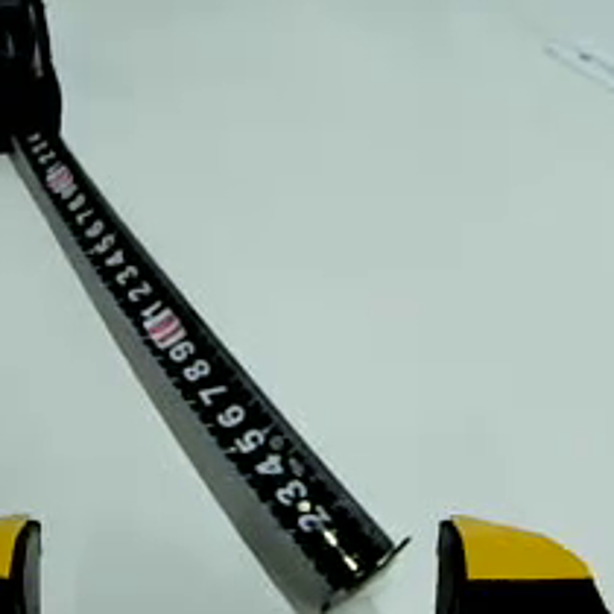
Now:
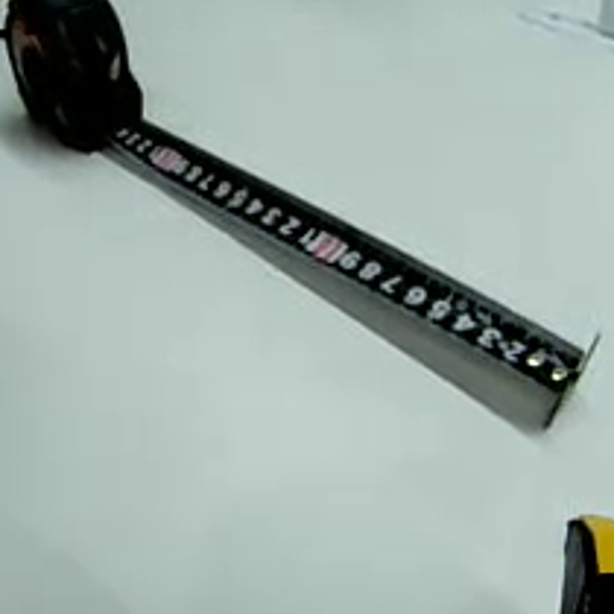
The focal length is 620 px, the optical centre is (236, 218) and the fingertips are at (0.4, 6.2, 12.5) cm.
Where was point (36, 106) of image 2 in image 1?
out of view
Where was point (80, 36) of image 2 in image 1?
out of view
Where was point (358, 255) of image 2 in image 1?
[192, 346]
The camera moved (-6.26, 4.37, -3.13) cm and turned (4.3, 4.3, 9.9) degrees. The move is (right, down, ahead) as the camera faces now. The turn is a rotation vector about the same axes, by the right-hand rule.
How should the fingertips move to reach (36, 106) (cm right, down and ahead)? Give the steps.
Same point in image 1: out of view, so can't triangulate
Depth ≈ 33.2 cm
Right of the camera ≈ -11.2 cm
Down from the camera ≈ -6.3 cm
From the fingertips = (right, down, depth) − fingertips = (-11.2, -6.3, 33.2) − (0.4, 6.2, 12.5) = (-11.6, -12.5, 20.7) cm
Between the fingers? no
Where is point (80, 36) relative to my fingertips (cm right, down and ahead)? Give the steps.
Same point in image 1: out of view, so can't triangulate
Depth ≈ 29.0 cm
Right of the camera ≈ -7.7 cm
Down from the camera ≈ -9.0 cm
From the fingertips = (right, down, depth) − fingertips = (-7.7, -9.0, 29.0) − (0.4, 6.2, 12.5) = (-8.1, -15.2, 16.5) cm
Between the fingers? no
